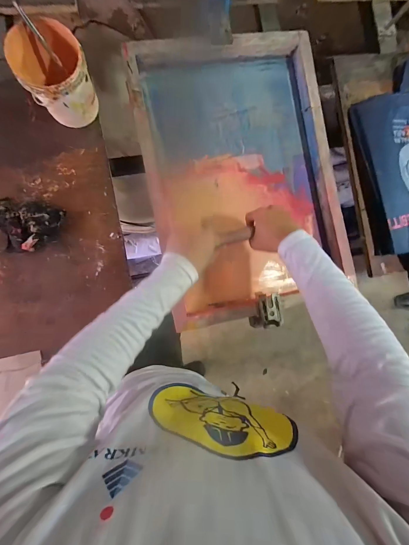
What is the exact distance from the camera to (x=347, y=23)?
2.165 feet

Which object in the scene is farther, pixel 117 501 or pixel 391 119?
pixel 391 119

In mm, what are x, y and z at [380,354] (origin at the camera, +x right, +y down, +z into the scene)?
(233, 109, 308)

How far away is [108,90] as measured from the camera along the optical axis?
1227 millimetres

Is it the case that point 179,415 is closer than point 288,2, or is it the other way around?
point 179,415

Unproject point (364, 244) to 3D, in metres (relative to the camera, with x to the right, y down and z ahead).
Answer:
(0.443, -0.078, 0.643)

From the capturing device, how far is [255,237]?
46.2cm

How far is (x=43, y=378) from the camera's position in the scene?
29.0 centimetres

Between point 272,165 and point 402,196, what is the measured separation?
37.1 centimetres

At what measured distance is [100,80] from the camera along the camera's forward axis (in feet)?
3.892

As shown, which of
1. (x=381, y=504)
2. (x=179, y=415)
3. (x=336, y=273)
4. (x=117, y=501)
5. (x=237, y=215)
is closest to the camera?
(x=117, y=501)

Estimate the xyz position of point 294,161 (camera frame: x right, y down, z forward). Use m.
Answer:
(0.232, -0.287, 0.602)

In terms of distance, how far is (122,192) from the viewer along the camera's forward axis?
3.031 feet

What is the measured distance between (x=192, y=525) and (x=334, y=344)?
288 millimetres

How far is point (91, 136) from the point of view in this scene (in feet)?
1.805

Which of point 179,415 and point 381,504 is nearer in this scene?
point 381,504

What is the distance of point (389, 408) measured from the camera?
273 millimetres

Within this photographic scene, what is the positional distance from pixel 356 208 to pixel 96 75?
1373 millimetres

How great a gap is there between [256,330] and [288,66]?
1.444m

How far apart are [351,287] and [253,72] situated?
604mm

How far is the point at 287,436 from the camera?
0.997 ft

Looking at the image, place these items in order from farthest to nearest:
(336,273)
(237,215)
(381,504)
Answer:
(237,215), (336,273), (381,504)

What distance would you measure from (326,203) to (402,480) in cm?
53.3
